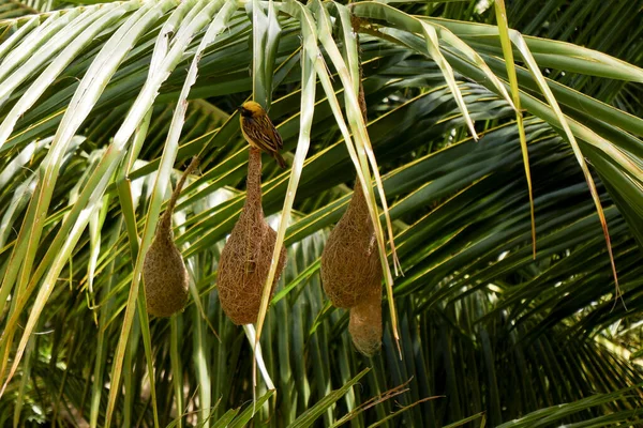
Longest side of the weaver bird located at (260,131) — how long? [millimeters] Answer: about 140 mm
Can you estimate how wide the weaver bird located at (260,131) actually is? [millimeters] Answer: about 56 mm
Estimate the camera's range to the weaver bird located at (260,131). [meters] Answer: about 2.694 m
